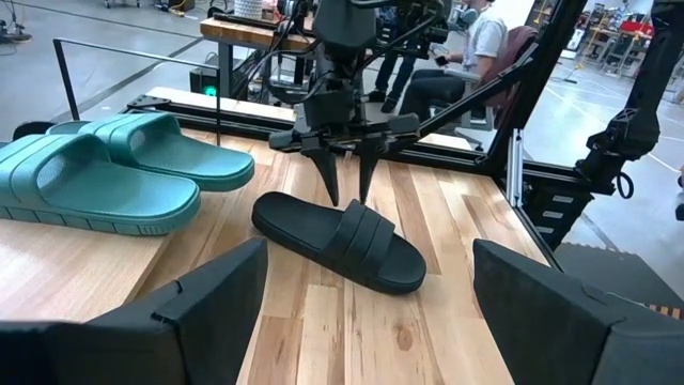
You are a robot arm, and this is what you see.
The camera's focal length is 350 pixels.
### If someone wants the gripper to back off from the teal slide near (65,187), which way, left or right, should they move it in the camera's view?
Right.

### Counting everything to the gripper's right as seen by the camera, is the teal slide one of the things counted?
No.

